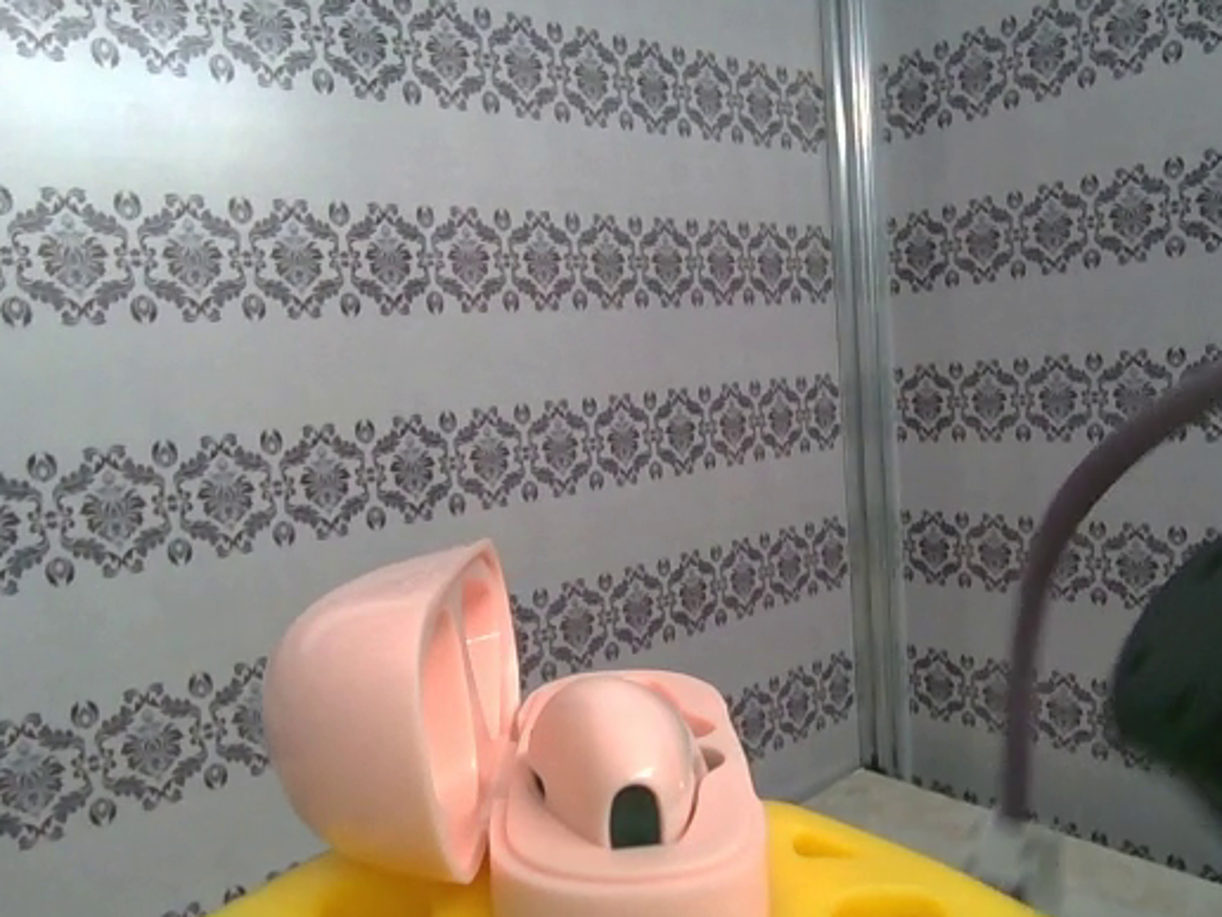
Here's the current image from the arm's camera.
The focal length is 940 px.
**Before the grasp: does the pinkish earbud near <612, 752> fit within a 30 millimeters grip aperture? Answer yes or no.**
yes

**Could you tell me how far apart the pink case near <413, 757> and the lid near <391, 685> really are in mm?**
about 5 millimeters

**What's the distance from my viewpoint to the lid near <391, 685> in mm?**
about 62 millimeters

